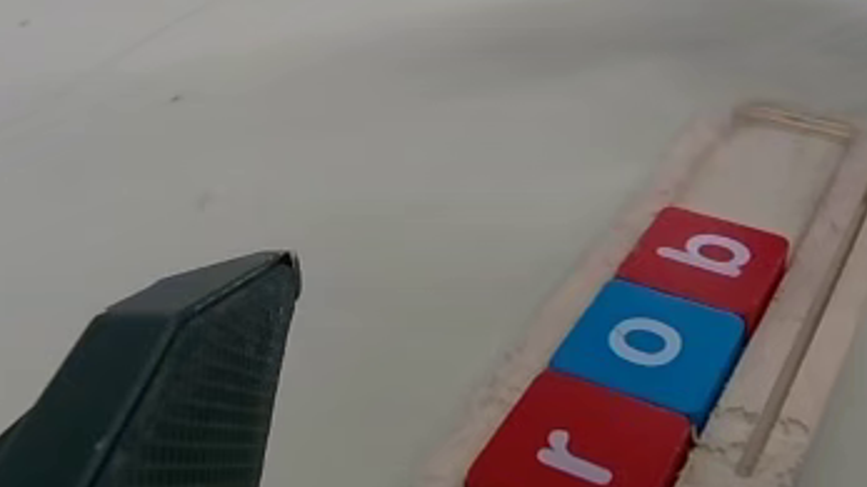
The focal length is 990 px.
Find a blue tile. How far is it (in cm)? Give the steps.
Pixel: (650, 345)
Edge pixels: (582, 317), (729, 374)
Apparent size = √((729 - 582)² + (374 - 317)²) = 158 px
Real size ≈ 3.0 cm
Distance from the camera = focal length · real size / apparent size = 990 · 3.0 / 158 = 18.8 cm
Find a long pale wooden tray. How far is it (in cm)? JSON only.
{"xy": [818, 178], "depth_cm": 25.5}
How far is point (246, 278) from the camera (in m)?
0.090
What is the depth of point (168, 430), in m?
0.070
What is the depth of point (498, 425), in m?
0.179
